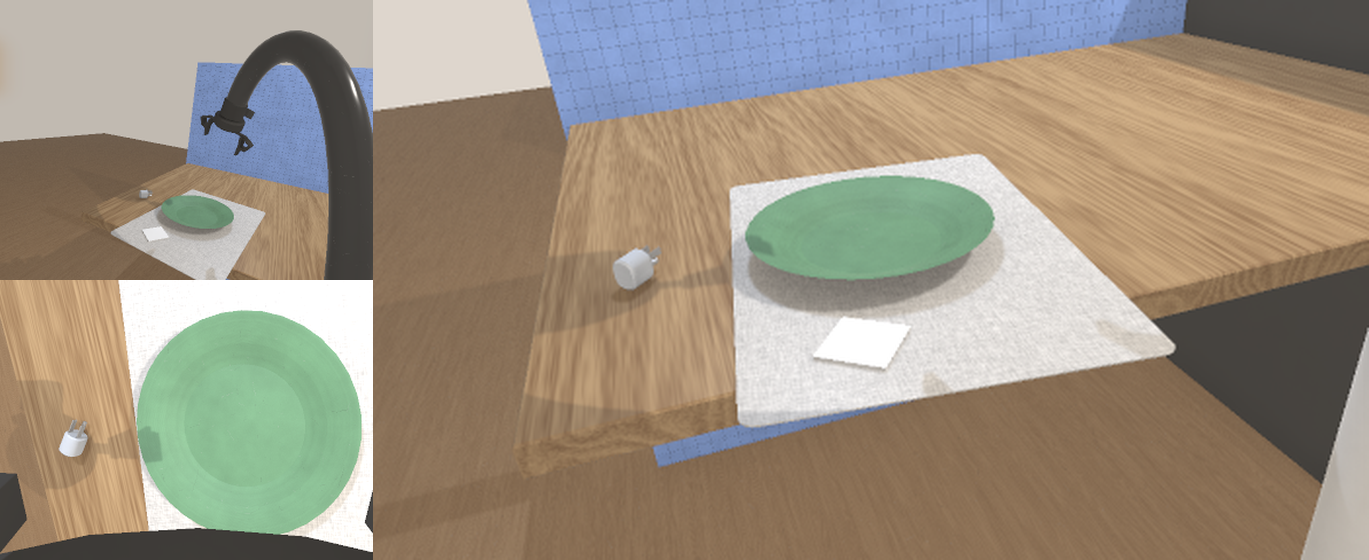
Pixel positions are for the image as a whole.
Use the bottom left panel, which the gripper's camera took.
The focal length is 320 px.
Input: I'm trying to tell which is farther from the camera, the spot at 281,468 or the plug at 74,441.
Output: the plug at 74,441
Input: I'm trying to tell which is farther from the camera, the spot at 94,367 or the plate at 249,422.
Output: the spot at 94,367
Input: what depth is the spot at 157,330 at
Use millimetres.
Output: 357 millimetres
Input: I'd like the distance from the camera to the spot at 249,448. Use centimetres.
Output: 32.7 centimetres
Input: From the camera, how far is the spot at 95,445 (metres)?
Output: 0.409 metres
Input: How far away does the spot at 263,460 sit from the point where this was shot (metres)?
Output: 0.323 metres
